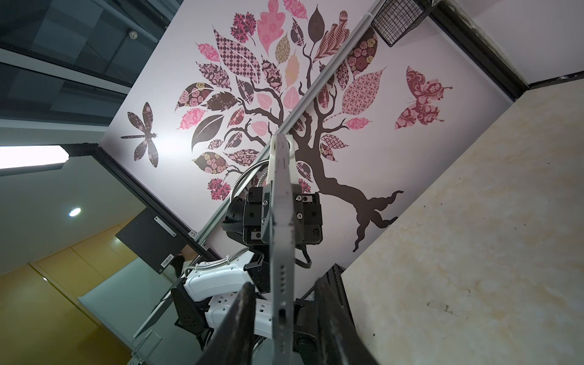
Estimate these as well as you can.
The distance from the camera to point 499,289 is 30.9 centimetres.
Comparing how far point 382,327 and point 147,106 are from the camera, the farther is point 147,106.
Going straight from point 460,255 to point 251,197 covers 41.7 centimetres.
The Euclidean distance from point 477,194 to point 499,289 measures 21.1 centimetres.
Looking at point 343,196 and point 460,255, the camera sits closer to point 460,255.
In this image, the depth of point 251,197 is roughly 27.0 centimetres.
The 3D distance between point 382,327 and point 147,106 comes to 91.1 centimetres.
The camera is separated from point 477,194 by 44.9 centimetres.
